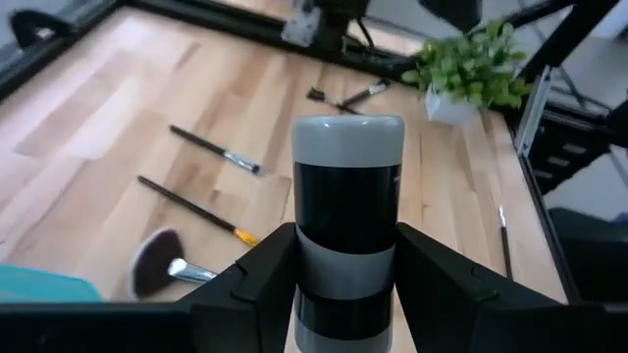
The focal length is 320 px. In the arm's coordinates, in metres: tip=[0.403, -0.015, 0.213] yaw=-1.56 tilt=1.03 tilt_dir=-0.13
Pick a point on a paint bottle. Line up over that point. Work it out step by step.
Paint bottle: at (349, 221)
Where the gripper would land: (346, 234)
Offset right in the picture ≈ -0.006 m
Offset up in the picture ≈ -0.009 m (measured in the arm's xy plane; from this camera angle, the point appears above the landing spot)
Picture right, in the arm's axes = (cos(yaw), sin(yaw)) = (cos(-1.56), sin(-1.56)) = (0.011, -1.000)
Picture up, in the arm's axes = (-sin(yaw), cos(yaw)) = (1.000, 0.011)
Move = offset right · picture right + offset up · picture up = -0.006 · (0.011, -1.000) + (-0.009) · (1.000, 0.011) = (-0.009, 0.006) m
Target = tip + move = (0.403, -0.015) + (-0.009, 0.006) = (0.394, -0.009) m
Length of the move = √((-0.009)² + 0.006²) = 0.011 m
Lined up to begin with (within 0.02 m)? 0.011 < 0.02, so yes
